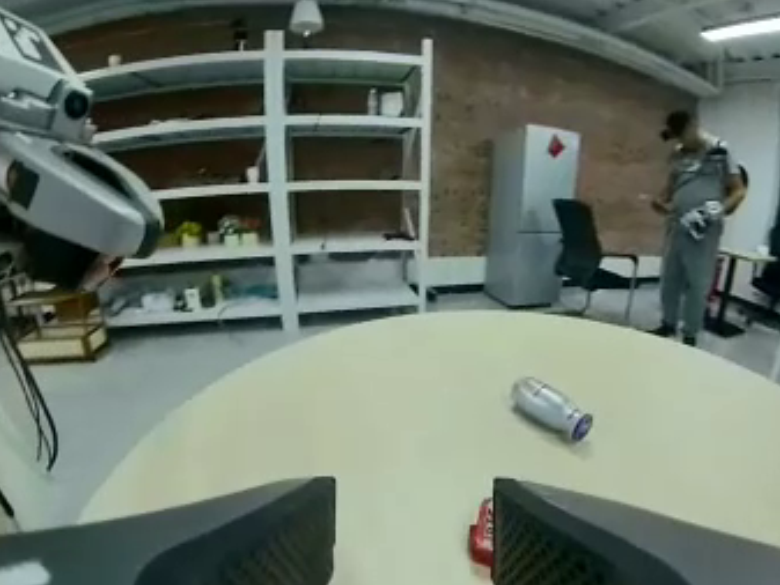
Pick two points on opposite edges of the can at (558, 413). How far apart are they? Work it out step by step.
True span ≈ 10.6 cm
Edge pixels: (512, 387), (588, 431)
Apparent span = √((588 - 512)² + (431 - 387)²) = 88 px
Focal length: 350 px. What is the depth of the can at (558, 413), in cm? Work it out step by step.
Distance = focal length × true span / apparent span = 350 × 10.6 / 88 = 42.2 cm
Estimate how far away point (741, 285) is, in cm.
305.7
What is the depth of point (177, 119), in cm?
210.8
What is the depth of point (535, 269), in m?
2.788
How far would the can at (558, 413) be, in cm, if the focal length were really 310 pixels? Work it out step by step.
Distance = focal length × true span / apparent span = 310 × 10.6 / 88 = 37.3 cm
